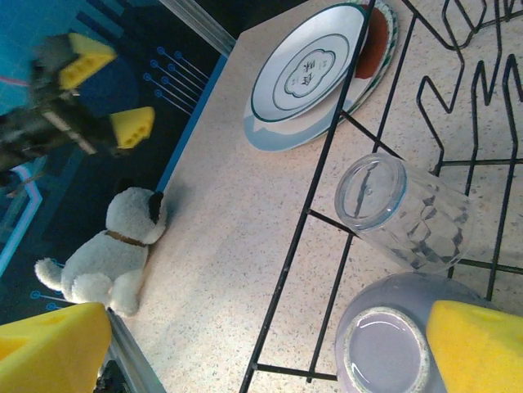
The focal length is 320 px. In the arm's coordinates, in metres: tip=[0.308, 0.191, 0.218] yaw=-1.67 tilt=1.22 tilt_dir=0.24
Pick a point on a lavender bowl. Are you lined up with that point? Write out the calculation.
Lavender bowl: pixel (380, 348)
Spot straight below the gripper: (421, 365)
Offset right in the image: about -0.020 m
Offset up in the image: about 0.011 m
Image right, in the arm's axes = (cos(yaw), sin(yaw)) = (cos(-1.67), sin(-1.67)) = (-0.099, -0.995)
Image up, in the arm's axes = (-sin(yaw), cos(yaw)) = (0.995, -0.099)
Move = offset right * image right + offset up * image up = -0.020 * (-0.099, -0.995) + 0.011 * (0.995, -0.099) = (0.013, 0.019) m
Goal = tip + move = (0.308, 0.191) + (0.013, 0.019) = (0.321, 0.210) m
Distance to move = sqrt(0.013^2 + 0.019^2) = 0.023 m
Lined up (within 0.02 m)? 0.023 >= 0.02, so no
